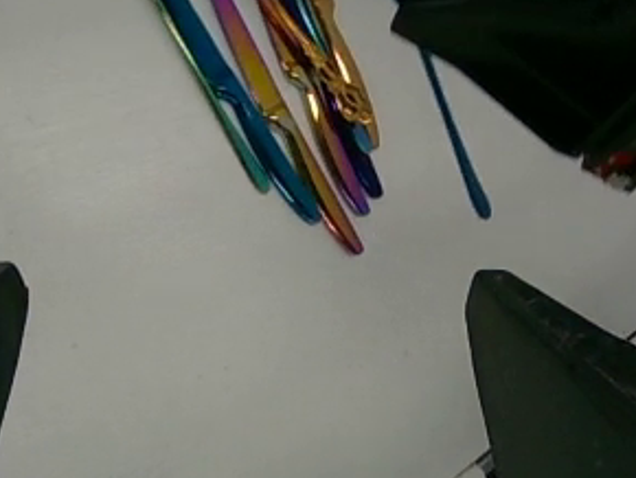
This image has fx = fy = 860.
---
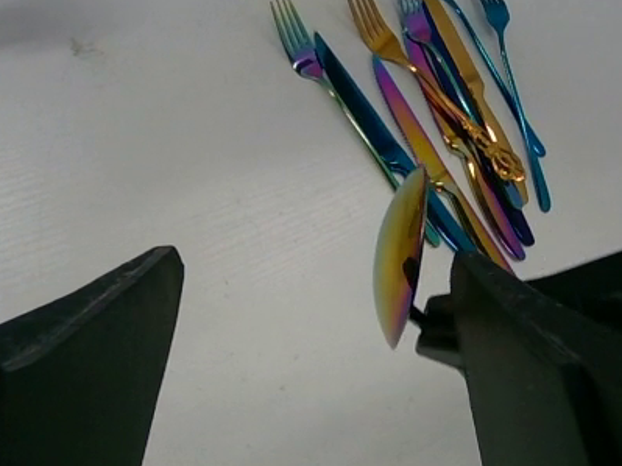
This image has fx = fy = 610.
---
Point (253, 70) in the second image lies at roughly 41.7 centimetres from the camera.
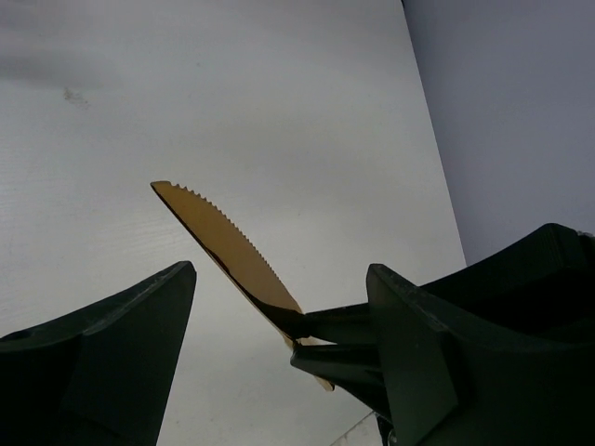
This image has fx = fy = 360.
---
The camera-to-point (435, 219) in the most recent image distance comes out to 66.6 centimetres.
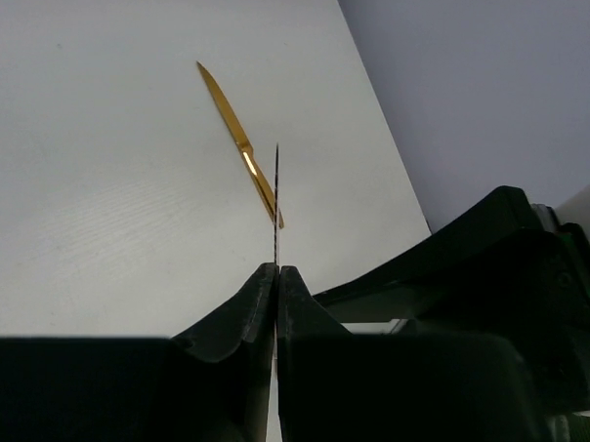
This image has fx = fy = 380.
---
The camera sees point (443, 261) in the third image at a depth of 66.3 centimetres.
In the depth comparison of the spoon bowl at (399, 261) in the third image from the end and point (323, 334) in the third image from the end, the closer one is the spoon bowl at (399, 261) in the third image from the end.
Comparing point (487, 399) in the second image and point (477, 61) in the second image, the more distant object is point (477, 61) in the second image.
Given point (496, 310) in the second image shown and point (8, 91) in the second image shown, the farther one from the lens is point (8, 91) in the second image shown.
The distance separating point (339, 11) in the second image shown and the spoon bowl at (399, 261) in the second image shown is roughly 36.4 centimetres.
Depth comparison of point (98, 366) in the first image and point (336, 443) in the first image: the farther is point (336, 443) in the first image.
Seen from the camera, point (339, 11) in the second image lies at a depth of 45.0 centimetres.
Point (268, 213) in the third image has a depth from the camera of 43.6 centimetres.
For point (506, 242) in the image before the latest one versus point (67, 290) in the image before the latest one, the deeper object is point (506, 242) in the image before the latest one.
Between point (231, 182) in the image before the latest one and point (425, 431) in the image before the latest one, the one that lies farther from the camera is point (231, 182) in the image before the latest one.
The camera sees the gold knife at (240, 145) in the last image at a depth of 45.4 centimetres.
